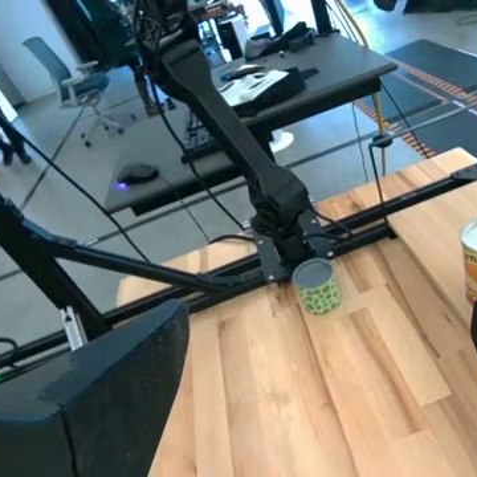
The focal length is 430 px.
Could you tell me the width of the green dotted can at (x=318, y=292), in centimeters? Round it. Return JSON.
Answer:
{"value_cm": 6}
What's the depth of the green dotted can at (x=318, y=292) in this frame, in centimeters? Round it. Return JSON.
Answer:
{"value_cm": 63}
